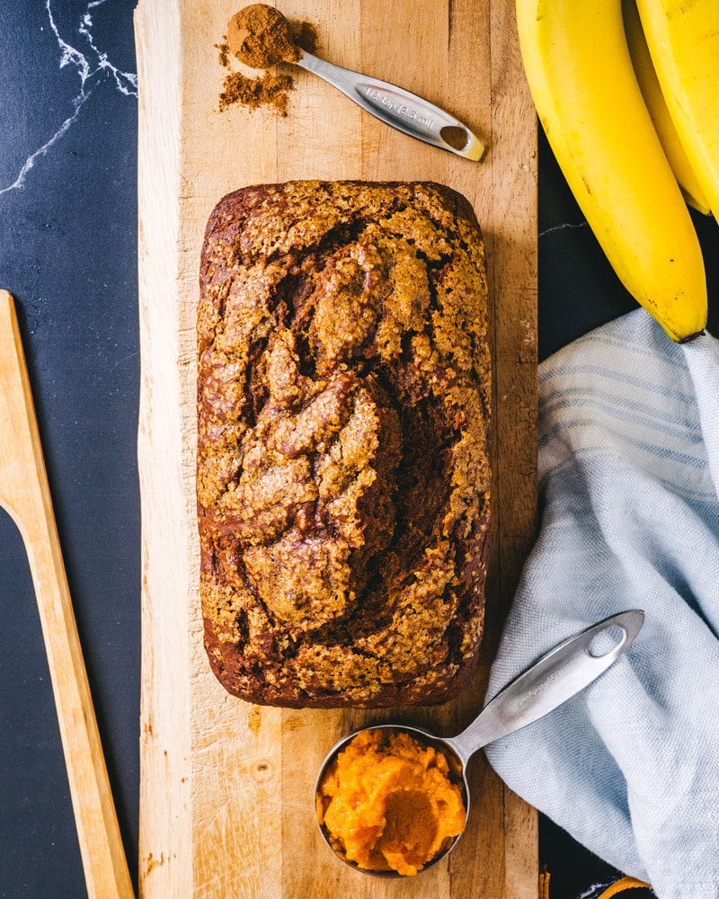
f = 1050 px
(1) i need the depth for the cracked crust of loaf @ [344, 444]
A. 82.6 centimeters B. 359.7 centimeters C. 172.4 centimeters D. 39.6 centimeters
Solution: D
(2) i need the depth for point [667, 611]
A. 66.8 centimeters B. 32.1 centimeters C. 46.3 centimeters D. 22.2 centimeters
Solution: C
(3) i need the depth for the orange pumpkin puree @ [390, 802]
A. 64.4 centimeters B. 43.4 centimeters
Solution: B
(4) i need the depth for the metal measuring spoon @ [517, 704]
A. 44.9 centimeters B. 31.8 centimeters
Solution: A
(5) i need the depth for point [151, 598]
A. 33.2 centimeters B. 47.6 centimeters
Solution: B
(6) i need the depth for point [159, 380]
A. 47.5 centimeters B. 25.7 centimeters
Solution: A
